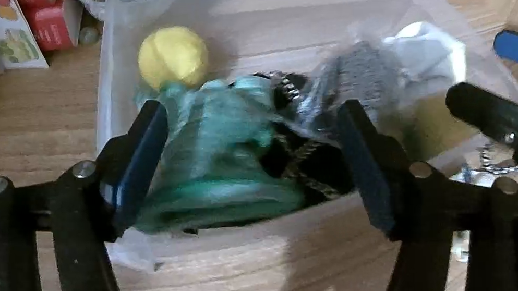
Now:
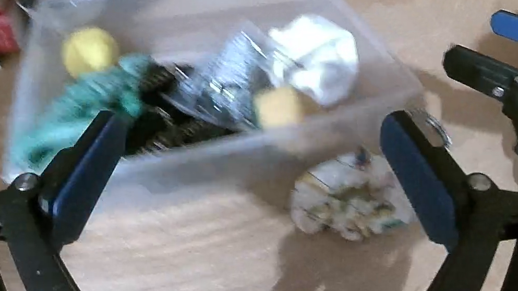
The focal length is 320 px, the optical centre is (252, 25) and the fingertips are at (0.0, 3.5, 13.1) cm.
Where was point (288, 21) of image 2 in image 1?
[394, 26]
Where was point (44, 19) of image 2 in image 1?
[115, 14]
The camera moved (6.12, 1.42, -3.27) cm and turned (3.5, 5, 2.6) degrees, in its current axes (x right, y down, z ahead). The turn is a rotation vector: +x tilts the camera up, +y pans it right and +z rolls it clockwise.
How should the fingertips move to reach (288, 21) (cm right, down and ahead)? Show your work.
Match in image 1: (394, 26)
Lens distortion: too large to triangulate
Estimated depth ≈ 33.3 cm
Right of the camera = (x - centre x) · depth / focal length = (288 - 252) · 33.3 / 320 = 3.7 cm
Down from the camera = (y - centre y) · depth / focal length = (21 - 25) · 33.3 / 320 = -0.4 cm
Offset = (right, down, depth) - fingertips = (3.7, -0.4, 33.3) - (0.0, 3.5, 13.1) = (3.7, -3.9, 20.2) cm
Between the fingers? no
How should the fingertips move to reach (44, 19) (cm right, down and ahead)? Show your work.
Match in image 1: (115, 14)
Lens distortion: too large to triangulate
Estimated depth ≈ 20.9 cm
Right of the camera ≈ -16.1 cm
Down from the camera ≈ -0.4 cm
Offset = (right, down, depth) - fingertips = (-16.1, -0.4, 20.9) - (0.0, 3.5, 13.1) = (-16.1, -3.9, 7.8) cm
Between the fingers? no
